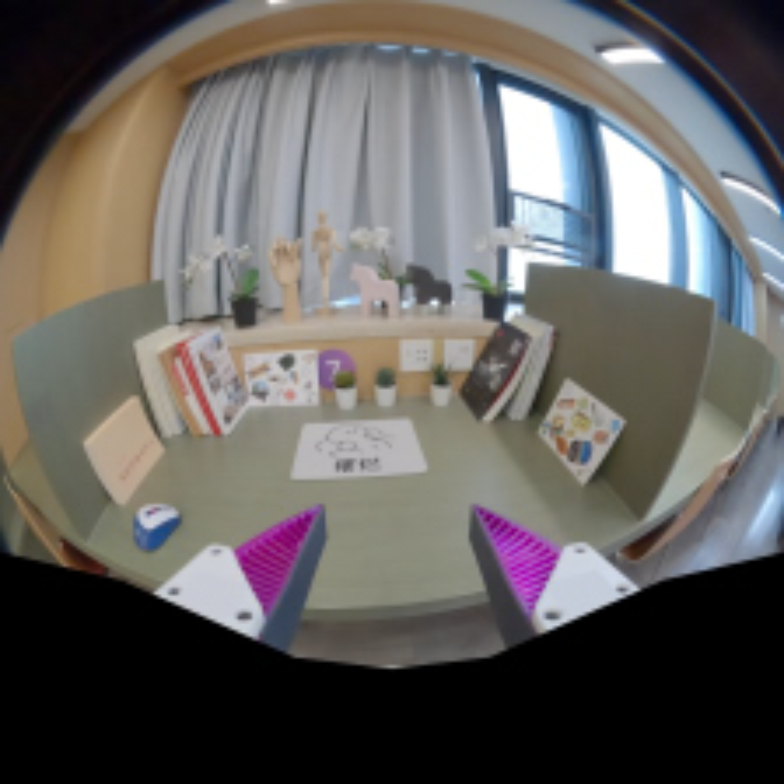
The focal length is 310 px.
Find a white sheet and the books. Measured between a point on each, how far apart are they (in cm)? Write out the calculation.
White sheet: at (358, 449), depth ≈ 62.8 cm
Books: at (197, 376), depth ≈ 58.8 cm
Difference in the image plane ≈ 39.9 cm
Depth difference = 62.8 - 58.8 = 4.0 cm
Distance = √(difference in the image plane² + depth difference²) = √(39.9² + 4.0²) = 40.1 cm
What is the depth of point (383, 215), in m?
1.01
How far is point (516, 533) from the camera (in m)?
0.12
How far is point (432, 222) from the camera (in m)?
1.03
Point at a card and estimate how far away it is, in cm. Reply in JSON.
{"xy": [579, 428], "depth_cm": 54.7}
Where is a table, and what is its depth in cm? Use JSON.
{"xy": [386, 526], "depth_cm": 43.9}
